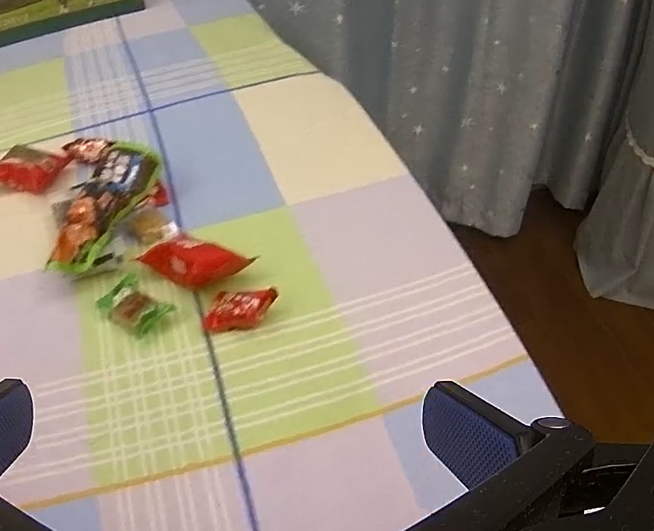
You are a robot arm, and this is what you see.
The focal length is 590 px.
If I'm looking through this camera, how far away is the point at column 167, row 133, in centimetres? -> 49cm
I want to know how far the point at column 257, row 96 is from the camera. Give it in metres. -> 0.53m
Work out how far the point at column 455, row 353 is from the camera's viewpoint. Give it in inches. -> 13in
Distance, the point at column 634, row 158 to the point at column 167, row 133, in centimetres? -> 111cm
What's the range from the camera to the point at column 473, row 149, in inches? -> 54in
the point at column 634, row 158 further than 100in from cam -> No
